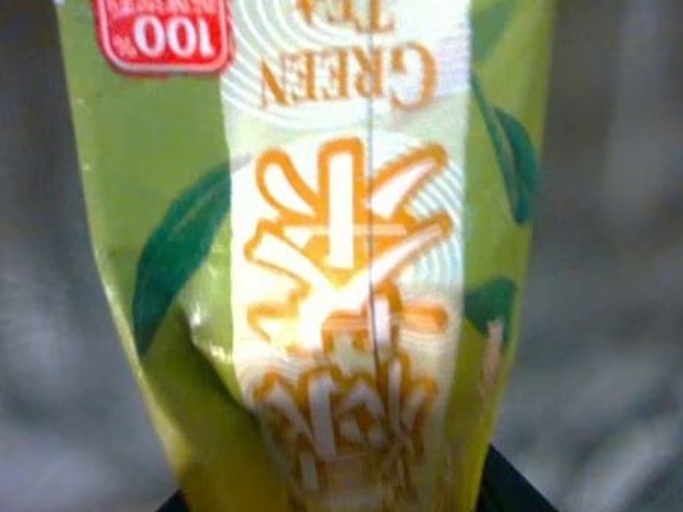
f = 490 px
What translation, sideways and vertical only, points the jaws at the packet at (308, 129)? 0.2 in left, then 2.4 in up
